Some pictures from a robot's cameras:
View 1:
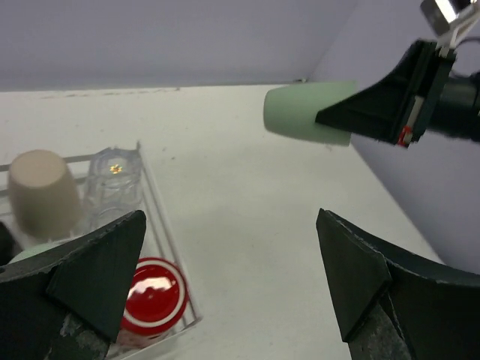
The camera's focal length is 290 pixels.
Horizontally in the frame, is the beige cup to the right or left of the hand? Left
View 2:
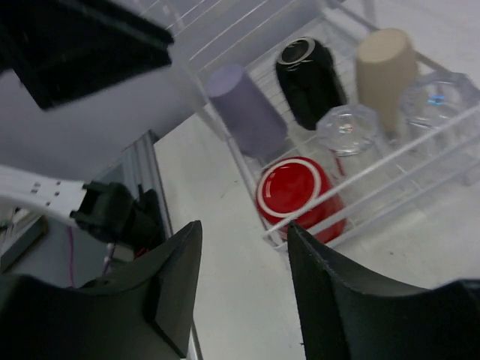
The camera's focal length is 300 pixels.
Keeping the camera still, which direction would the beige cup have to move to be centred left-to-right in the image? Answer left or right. Left
